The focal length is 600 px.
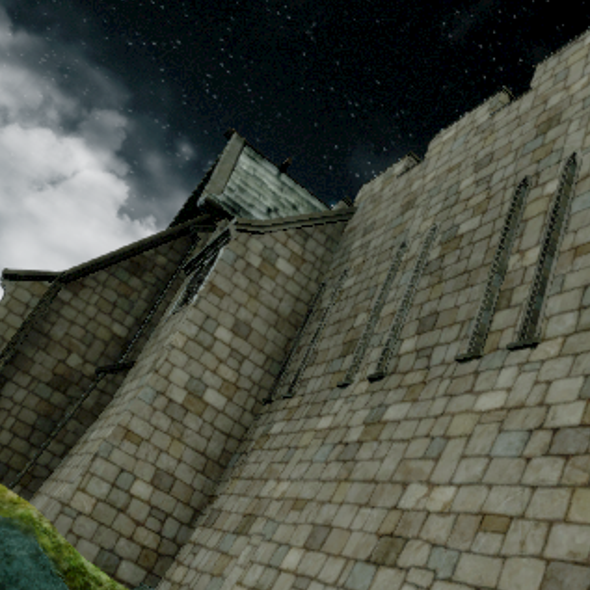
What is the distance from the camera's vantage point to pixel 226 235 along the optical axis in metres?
15.1

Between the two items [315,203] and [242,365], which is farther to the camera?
[315,203]

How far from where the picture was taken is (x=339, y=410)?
10576 mm

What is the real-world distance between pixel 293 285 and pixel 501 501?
32.5 feet

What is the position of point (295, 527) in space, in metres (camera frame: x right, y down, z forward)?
(0.00, 3.40, 8.75)

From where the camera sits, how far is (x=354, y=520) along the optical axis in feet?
25.5

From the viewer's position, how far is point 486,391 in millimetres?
7604

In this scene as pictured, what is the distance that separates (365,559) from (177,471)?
6572 mm

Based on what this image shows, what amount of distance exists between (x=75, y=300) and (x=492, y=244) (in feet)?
38.4

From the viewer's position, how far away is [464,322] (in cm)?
914

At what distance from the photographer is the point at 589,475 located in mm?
5422

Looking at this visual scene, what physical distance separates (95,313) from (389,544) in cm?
1227

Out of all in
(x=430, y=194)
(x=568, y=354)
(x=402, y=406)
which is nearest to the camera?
(x=568, y=354)

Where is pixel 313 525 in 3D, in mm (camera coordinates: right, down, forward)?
(261, 3234, 8398)

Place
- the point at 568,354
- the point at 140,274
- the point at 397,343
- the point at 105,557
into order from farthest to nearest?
the point at 140,274
the point at 105,557
the point at 397,343
the point at 568,354

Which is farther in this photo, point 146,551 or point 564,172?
point 146,551

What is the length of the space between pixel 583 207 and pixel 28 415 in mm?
13708

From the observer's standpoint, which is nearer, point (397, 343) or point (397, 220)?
point (397, 343)

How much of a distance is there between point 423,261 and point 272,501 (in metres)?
5.29

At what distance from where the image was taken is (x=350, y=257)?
591 inches

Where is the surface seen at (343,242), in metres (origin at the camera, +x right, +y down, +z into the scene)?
(1.31, -1.42, 16.14)

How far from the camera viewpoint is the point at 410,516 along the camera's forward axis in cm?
693

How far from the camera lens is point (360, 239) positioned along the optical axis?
1519 cm
